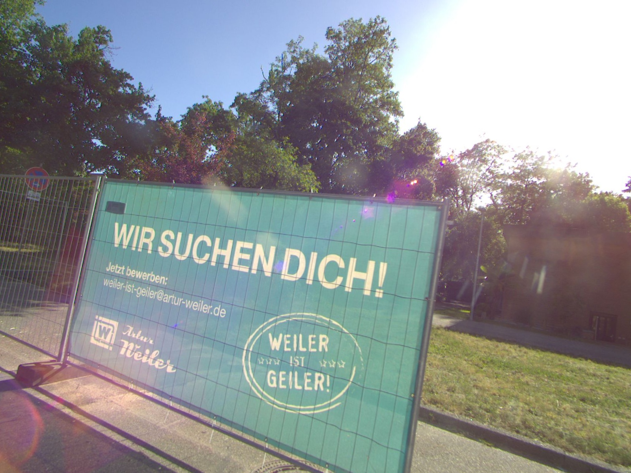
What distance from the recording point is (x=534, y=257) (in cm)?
2007

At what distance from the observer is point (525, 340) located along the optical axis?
12.9 metres

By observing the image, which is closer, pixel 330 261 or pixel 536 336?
pixel 330 261

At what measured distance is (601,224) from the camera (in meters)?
33.0

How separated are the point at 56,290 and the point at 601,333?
22.0 m

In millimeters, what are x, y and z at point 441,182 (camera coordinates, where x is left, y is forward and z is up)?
(-13400, 41793, 5557)

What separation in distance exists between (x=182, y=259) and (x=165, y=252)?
0.71 ft

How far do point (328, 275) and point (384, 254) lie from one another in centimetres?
43

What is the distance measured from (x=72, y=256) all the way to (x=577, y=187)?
4661cm

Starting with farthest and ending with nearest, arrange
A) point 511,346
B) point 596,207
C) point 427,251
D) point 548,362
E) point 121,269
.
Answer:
point 596,207, point 511,346, point 548,362, point 121,269, point 427,251

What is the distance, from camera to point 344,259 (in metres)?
2.75

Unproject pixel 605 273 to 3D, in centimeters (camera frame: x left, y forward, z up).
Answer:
(-1377, 1859, -170)

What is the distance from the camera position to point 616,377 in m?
8.37

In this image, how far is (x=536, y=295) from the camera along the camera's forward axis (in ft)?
65.0

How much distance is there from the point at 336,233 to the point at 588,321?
68.3ft

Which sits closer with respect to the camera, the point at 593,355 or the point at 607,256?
the point at 593,355

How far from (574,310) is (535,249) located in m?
3.79

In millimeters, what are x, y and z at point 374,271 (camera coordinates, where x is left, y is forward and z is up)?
(-400, 2636, -231)

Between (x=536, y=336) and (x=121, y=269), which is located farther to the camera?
(x=536, y=336)

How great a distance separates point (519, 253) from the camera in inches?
805

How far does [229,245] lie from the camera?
3.18m

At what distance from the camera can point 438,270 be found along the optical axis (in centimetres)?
244

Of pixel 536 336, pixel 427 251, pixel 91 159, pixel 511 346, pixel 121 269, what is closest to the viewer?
pixel 427 251
